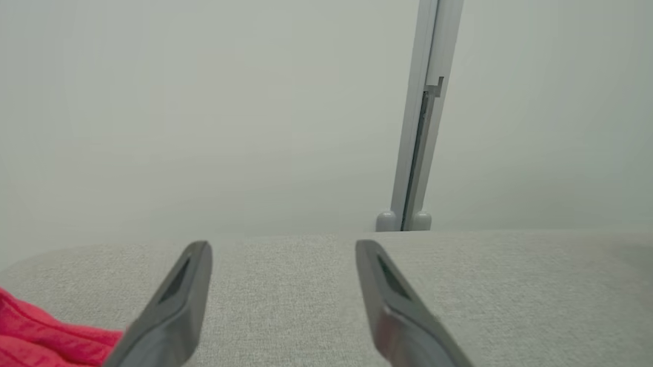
From the camera, how far is the point at (78, 44)? I need it in centimeters.
Answer: 56.0 cm.
What's the camera depth reading for the point at (574, 142)? I need it in centimeters.
Answer: 73.8 cm.
The point at (588, 157) is further than the point at (146, 137) by how much? I need it in centimeters.
Answer: 12.6 cm.
How far from the camera would you say the point at (266, 339) is? I need it in centimeters.
Answer: 24.5 cm.
I need to know if the point at (543, 314) is closer than 50 cm to the camera. (Y/N)
Answer: Y.
What distance separates the point at (316, 343) from the camera? I need it in centimeters.
Answer: 24.5 cm.
dist the point at (574, 142) to the point at (543, 314)? I need it in centimeters.
Answer: 56.8 cm.
Find the real distance, not the image one, between the point at (266, 339) and the point at (316, 343). I need it in centimeters.
Answer: 3.6 cm.
